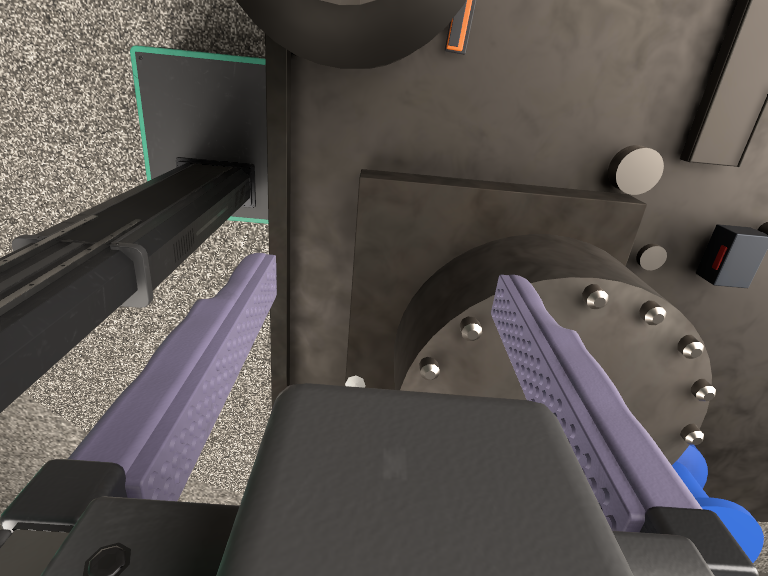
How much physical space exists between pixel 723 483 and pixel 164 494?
1.287 metres

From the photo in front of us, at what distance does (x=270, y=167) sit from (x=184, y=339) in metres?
0.616

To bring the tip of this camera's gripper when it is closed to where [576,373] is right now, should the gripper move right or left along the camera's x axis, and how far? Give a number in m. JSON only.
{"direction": "right", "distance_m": 0.046}

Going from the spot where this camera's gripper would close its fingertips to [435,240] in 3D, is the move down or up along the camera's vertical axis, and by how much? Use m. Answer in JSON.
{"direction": "up", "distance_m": 0.072}

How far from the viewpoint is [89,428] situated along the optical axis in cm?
199.1

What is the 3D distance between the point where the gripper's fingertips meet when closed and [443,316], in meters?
0.441

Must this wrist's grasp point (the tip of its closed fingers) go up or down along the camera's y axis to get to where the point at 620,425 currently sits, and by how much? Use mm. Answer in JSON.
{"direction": "down", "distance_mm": 30}

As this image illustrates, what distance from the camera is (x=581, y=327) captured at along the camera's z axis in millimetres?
565

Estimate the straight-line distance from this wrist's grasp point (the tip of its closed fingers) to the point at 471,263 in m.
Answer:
0.513

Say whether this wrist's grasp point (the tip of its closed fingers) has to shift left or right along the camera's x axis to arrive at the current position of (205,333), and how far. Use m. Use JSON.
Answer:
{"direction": "left", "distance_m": 0.045}

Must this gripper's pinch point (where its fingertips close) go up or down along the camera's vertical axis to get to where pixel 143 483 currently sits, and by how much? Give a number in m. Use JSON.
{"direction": "down", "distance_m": 0.033}

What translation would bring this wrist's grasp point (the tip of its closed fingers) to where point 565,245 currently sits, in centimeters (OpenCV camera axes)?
(26.1, -6.0, 48.5)

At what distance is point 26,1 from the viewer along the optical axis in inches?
51.04

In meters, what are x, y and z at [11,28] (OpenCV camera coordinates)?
(-1.088, -0.758, 1.326)

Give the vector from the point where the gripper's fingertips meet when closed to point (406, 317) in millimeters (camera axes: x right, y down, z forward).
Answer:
(35, 48, 558)

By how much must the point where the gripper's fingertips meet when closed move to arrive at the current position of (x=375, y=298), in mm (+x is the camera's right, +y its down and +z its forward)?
(-15, 18, 575)

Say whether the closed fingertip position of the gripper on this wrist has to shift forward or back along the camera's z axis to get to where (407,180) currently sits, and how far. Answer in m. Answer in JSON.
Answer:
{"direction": "forward", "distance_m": 0.497}

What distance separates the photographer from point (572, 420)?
0.100m

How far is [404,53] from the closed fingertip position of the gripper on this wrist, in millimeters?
357

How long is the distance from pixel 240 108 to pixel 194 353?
4.064ft
